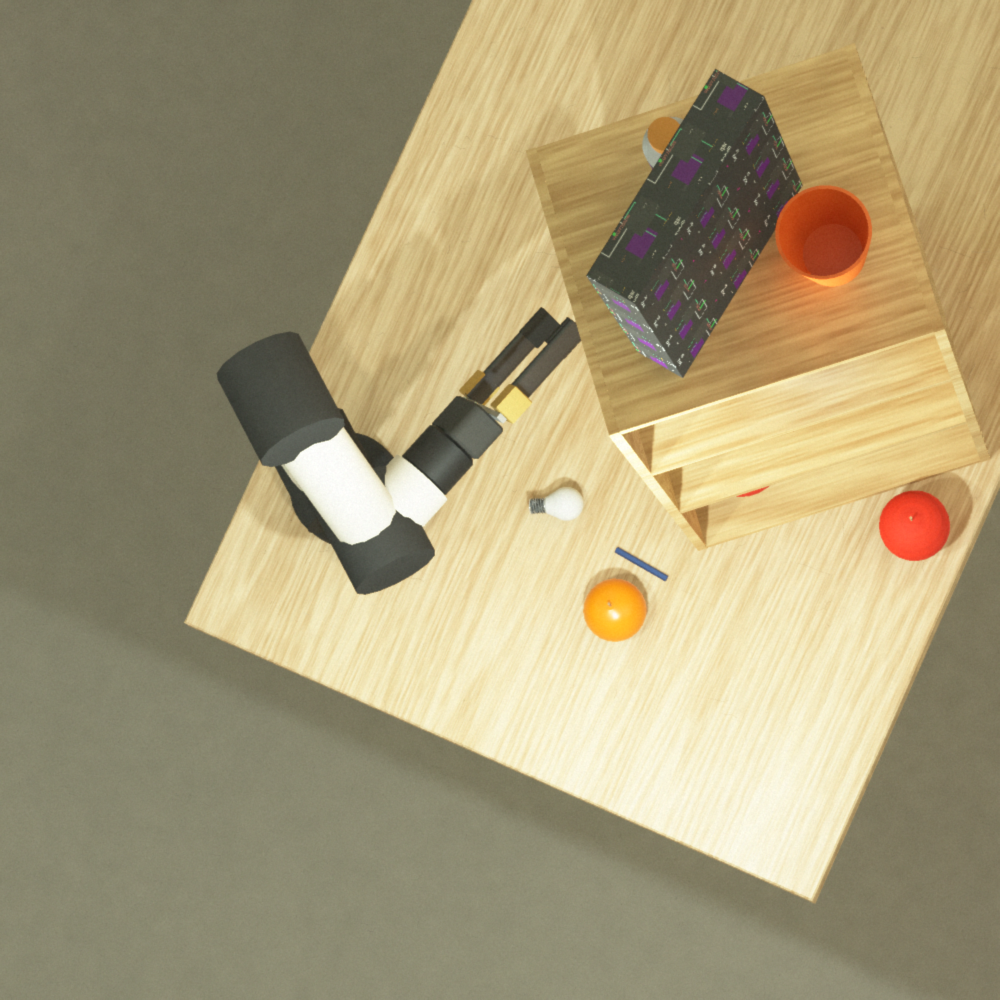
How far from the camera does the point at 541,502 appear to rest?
4241mm

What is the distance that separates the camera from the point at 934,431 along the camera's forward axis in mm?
4004

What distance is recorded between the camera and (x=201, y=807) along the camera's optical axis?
201.88 inches

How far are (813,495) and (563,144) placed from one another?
0.623 metres

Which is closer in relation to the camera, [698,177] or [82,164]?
[698,177]

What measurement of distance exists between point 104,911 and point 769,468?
56.20 inches

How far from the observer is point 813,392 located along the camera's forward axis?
12.598 ft

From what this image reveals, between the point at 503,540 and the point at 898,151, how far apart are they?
0.562 m

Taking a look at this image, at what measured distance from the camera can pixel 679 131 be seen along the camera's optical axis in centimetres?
342.0

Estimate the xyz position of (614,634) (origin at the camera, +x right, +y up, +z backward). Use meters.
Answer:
(0.114, -0.134, -4.179)

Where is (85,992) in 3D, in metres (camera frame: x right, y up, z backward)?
(-0.504, -0.598, -5.111)

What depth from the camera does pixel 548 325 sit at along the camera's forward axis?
415.7 centimetres

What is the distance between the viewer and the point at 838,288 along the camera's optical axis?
144.12 inches

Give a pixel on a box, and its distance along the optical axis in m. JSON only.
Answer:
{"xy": [697, 224], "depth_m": 3.442}

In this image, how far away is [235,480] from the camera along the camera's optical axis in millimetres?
5198

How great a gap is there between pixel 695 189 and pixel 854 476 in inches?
33.38

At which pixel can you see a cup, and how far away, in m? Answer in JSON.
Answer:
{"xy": [824, 234], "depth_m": 3.668}

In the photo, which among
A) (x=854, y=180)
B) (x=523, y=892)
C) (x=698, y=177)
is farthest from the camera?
(x=523, y=892)

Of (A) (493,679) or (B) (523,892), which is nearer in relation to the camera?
(A) (493,679)
